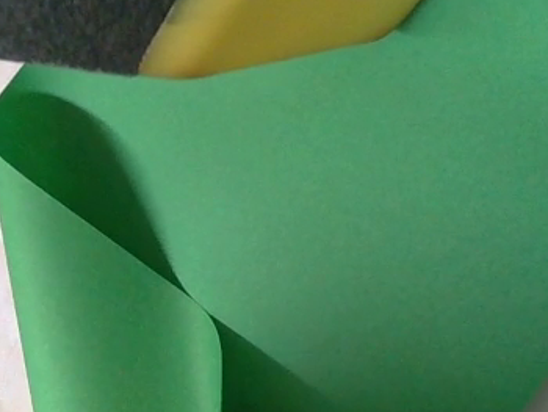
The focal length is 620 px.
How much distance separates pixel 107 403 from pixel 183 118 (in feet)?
0.166

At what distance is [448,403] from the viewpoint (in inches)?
3.13

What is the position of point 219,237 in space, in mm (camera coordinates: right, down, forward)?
(-8, 5, 94)

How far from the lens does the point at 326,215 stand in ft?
0.283

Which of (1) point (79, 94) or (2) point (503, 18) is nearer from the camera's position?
(2) point (503, 18)

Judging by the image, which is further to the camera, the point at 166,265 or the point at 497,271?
the point at 166,265

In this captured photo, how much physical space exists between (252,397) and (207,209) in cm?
2.9

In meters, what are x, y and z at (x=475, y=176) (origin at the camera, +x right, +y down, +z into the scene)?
(0.024, -0.004, 0.078)

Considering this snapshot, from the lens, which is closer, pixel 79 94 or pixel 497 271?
pixel 497 271

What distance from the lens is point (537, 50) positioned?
2.93 inches

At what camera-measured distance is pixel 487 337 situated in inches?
3.03

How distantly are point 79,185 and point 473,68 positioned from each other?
0.068 meters

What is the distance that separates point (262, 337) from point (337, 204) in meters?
0.023

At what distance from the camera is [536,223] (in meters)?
0.075

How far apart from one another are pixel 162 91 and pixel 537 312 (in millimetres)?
63

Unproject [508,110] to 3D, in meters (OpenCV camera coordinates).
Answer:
(0.028, -0.011, 0.076)

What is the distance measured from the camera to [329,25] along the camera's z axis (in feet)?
0.221

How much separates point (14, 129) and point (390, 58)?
0.235ft

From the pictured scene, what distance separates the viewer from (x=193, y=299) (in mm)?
97

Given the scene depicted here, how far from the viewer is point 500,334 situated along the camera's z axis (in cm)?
7.6

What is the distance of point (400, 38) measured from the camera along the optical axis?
8.2 centimetres
